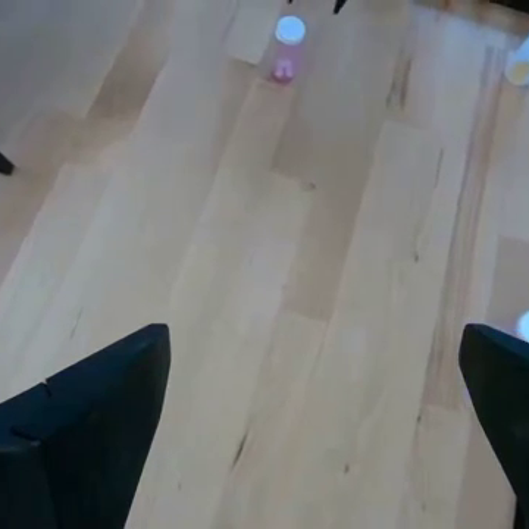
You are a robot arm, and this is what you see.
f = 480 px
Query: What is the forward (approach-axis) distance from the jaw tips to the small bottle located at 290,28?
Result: 396 mm
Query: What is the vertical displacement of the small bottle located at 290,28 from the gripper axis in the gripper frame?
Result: Up: 115 mm
